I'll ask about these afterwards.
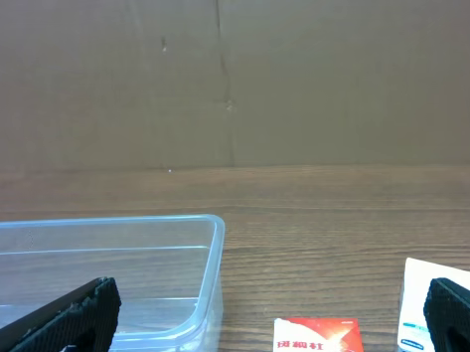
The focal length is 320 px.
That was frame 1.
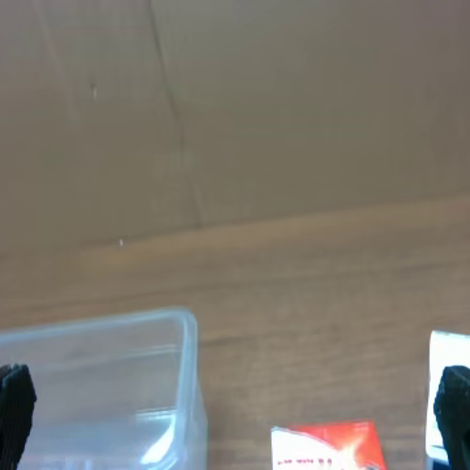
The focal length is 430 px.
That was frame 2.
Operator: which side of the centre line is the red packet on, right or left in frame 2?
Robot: Right.
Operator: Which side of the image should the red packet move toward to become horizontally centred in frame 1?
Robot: Left.
